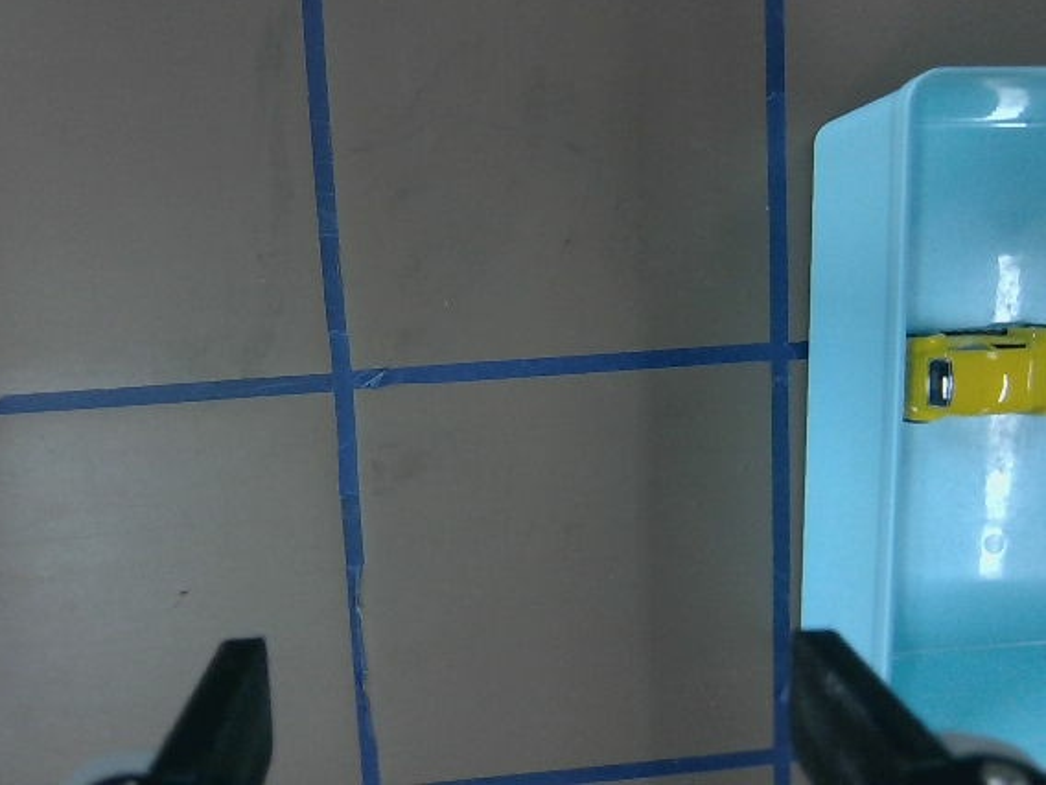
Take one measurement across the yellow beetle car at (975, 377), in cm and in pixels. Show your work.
Real size ≈ 4.5 cm
Edge pixels: (971, 330), (978, 413)
Size in the image = √((978 - 971)² + (413 - 330)²) = 83 px
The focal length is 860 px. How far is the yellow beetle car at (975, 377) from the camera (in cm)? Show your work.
Distance = focal length × real size / size in the image = 860 × 4.5 / 83 = 46.6 cm
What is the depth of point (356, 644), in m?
0.474
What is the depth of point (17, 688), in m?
0.466
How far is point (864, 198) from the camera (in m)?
0.395
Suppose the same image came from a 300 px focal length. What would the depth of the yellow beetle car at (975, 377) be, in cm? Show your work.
Distance = focal length × real size / size in the image = 300 × 4.5 / 83 = 16.3 cm
